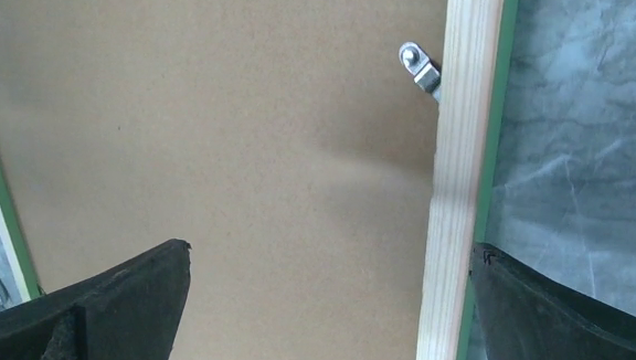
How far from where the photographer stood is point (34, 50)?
267 millimetres

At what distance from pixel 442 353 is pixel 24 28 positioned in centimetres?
26.5

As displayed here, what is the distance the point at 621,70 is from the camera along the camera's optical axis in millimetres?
129

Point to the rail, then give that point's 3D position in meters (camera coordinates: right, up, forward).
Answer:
[460, 94], at (0.043, 0.026, 0.141)

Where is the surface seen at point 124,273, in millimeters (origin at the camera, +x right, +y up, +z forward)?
(-45, -22, 114)

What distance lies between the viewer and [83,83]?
25.4 centimetres

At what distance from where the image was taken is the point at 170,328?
13.6 centimetres

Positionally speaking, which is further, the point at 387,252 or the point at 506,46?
the point at 387,252

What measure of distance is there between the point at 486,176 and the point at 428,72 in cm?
3.8

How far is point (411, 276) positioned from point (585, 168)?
7.2 centimetres

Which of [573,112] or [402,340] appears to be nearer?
[573,112]

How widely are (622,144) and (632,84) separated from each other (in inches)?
0.68

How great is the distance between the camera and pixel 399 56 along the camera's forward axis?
0.508 feet

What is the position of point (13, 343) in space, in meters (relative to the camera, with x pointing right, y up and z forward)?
(-0.046, -0.025, 0.075)

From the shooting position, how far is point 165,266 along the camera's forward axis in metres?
0.133

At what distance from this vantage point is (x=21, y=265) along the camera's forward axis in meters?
0.364

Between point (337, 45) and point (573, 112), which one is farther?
point (337, 45)

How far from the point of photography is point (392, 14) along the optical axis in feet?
0.490
